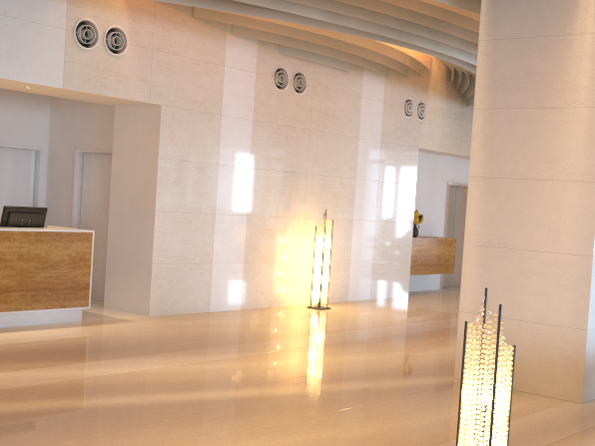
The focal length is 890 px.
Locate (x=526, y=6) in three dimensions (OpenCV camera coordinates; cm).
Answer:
(203, -191, 776)

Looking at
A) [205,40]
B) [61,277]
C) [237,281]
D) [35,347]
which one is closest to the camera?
[35,347]

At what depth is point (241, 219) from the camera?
1211cm

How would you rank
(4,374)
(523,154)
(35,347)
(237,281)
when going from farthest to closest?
(237,281)
(35,347)
(523,154)
(4,374)

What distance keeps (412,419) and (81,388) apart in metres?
2.55

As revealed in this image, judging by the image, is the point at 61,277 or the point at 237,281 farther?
the point at 237,281

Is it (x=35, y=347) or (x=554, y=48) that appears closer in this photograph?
(x=554, y=48)

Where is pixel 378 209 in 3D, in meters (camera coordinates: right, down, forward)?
(1.34, -0.23, 14.53)

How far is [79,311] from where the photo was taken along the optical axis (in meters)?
10.3

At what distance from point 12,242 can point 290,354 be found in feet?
10.5

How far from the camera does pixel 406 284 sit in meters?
15.3

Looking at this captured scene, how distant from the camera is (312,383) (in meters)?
7.55

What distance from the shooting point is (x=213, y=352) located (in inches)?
345

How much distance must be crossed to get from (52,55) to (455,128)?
8502 millimetres

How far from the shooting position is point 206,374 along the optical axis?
302 inches

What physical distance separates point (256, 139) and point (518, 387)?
5.79 m

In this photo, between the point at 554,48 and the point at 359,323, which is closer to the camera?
the point at 554,48

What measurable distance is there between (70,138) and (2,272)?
344cm

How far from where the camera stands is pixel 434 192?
16740 mm

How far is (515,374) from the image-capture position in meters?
7.73

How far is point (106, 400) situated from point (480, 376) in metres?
3.44

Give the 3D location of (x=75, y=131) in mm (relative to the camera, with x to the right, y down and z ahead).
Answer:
(-3043, -1259, 12390)

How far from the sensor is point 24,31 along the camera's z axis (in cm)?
949
